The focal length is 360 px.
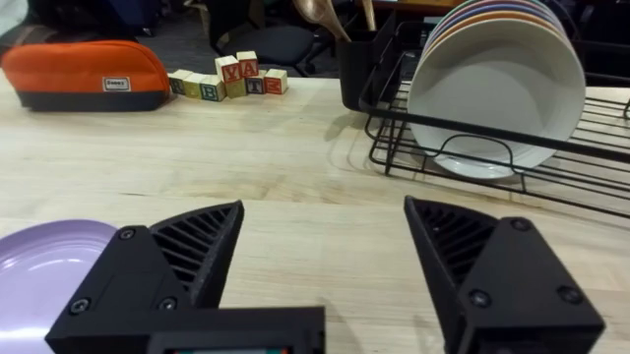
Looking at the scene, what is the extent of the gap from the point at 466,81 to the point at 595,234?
20.7cm

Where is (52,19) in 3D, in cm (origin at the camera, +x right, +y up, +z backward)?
(-85.8, 49.3, -115.6)

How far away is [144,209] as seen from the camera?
1.294 feet

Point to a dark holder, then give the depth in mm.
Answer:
(356,68), 456 mm

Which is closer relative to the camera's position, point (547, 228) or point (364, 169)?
point (547, 228)

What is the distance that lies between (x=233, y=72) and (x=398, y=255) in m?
0.38

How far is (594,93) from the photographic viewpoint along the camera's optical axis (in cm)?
60.1

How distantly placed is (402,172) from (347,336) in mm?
218

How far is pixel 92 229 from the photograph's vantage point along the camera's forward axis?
1.149ft

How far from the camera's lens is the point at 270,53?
1.73 m

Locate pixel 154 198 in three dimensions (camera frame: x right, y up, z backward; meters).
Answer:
(-0.187, -0.030, -0.408)

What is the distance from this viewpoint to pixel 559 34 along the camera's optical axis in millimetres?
360

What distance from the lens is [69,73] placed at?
0.52m

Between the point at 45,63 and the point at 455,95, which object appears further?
the point at 45,63

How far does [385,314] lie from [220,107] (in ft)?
1.32

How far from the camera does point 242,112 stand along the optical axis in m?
0.56

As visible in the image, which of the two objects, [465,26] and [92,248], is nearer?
[92,248]

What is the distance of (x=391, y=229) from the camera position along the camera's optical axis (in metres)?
0.37
